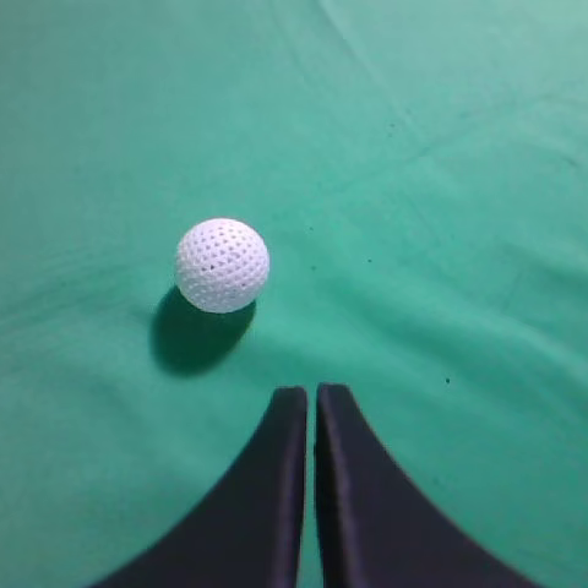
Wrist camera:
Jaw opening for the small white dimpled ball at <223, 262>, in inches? about 1.5 inches
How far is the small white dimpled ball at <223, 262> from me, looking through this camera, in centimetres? about 23.6 centimetres
